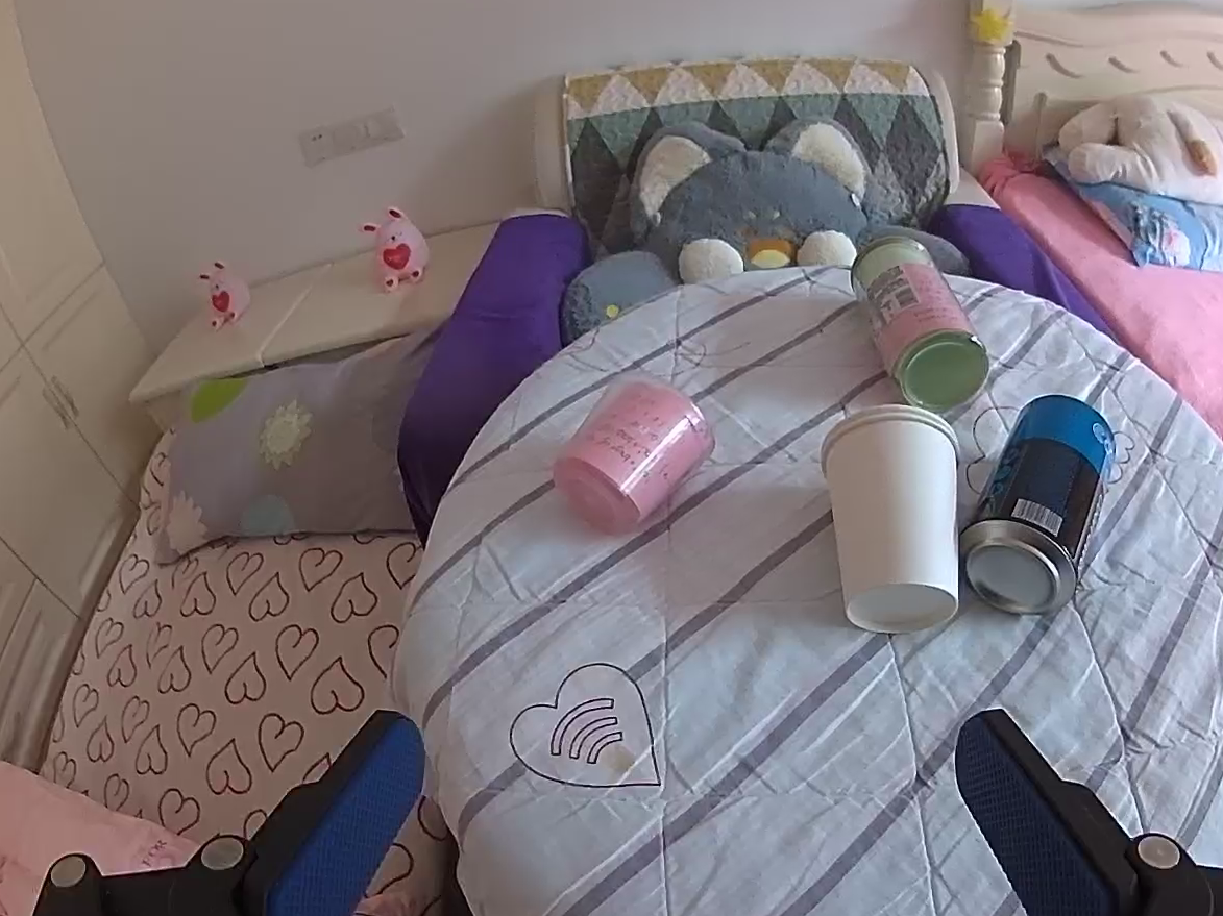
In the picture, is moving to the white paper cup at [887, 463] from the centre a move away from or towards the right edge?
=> towards
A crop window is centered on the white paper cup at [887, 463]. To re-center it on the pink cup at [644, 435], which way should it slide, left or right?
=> left
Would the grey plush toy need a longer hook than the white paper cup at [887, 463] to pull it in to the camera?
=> yes
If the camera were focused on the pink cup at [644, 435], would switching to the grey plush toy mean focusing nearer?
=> no
